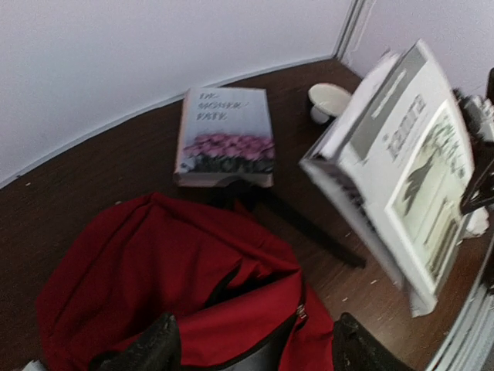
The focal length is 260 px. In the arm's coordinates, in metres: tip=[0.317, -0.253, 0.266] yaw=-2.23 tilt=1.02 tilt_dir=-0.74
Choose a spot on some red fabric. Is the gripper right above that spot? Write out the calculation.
Red fabric: pixel (155, 254)
Going straight down, the gripper lands at: (233, 340)
Error right in the image ~ -0.095 m
Error up in the image ~ 0.091 m
Image right, in the arm's axes = (cos(yaw), sin(yaw)) = (cos(-2.23), sin(-2.23)) = (-0.612, -0.790)
Image up, in the arm's axes = (-sin(yaw), cos(yaw)) = (0.790, -0.612)
Move = error right * image right + error up * image up = -0.095 * (-0.612, -0.790) + 0.091 * (0.790, -0.612) = (0.130, 0.019) m
New position = tip + move = (0.317, -0.253) + (0.130, 0.019) = (0.447, -0.234) m
Length of the move = sqrt(0.130**2 + 0.019**2) = 0.131 m
Lined up (within 0.02 m)? 0.131 >= 0.02, so no
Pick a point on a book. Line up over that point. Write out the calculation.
Book: pixel (225, 137)
Going straight down, the gripper lands at: (233, 340)
Error right in the image ~ -0.026 m
Error up in the image ~ 0.308 m
Image right, in the arm's axes = (cos(yaw), sin(yaw)) = (cos(-2.23), sin(-2.23)) = (-0.612, -0.790)
Image up, in the arm's axes = (-sin(yaw), cos(yaw)) = (0.790, -0.612)
Move = error right * image right + error up * image up = -0.026 * (-0.612, -0.790) + 0.308 * (0.790, -0.612) = (0.259, -0.168) m
New position = tip + move = (0.317, -0.253) + (0.259, -0.168) = (0.576, -0.421) m
Length of the move = sqrt(0.259**2 + (-0.168)**2) = 0.309 m
Already lined up (within 0.02 m)? 0.309 >= 0.02, so no
